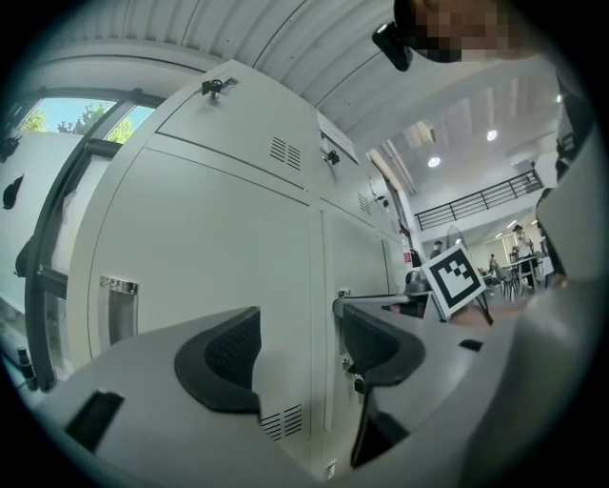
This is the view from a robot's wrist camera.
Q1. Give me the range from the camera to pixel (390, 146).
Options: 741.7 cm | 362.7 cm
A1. 362.7 cm

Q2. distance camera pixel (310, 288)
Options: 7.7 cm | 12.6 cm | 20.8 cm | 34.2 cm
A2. 20.8 cm

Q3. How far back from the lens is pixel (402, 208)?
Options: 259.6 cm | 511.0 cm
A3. 511.0 cm

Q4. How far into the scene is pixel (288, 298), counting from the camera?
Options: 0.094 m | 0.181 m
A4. 0.181 m

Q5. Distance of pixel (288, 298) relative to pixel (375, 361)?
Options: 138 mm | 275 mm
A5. 138 mm

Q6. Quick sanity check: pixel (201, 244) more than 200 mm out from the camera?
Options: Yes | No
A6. No

